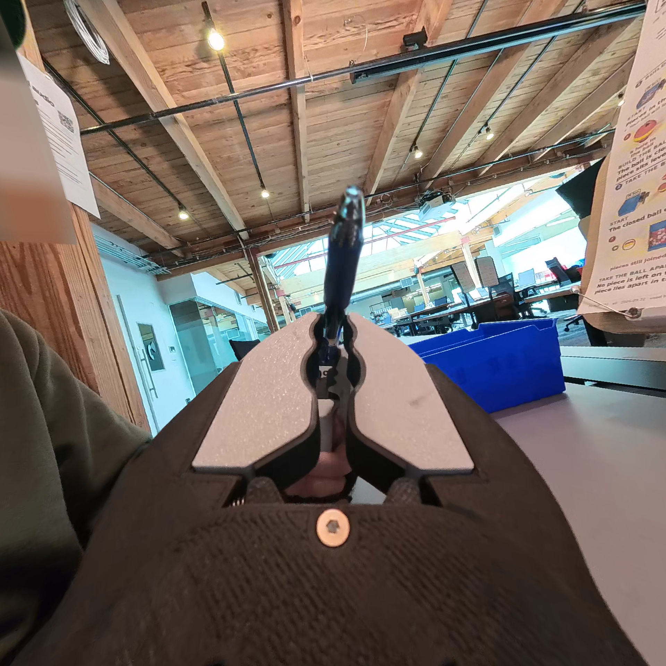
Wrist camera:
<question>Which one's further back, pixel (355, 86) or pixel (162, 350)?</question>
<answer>pixel (162, 350)</answer>
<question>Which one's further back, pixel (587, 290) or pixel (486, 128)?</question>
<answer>pixel (486, 128)</answer>
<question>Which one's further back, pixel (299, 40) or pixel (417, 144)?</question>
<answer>pixel (417, 144)</answer>
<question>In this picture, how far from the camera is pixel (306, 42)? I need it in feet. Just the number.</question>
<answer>8.1</answer>
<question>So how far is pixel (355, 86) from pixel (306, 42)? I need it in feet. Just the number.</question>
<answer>2.6</answer>
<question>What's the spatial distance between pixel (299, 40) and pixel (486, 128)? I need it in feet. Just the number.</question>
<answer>12.5</answer>
